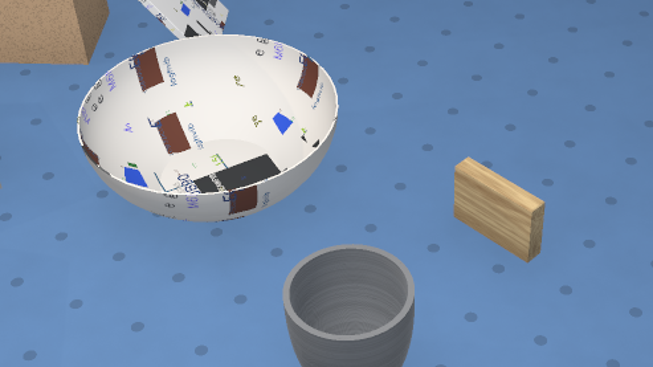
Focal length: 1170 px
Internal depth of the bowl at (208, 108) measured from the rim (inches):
2.4
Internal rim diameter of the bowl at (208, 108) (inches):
6.8
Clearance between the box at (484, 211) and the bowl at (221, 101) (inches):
3.3
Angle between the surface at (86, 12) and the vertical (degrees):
0
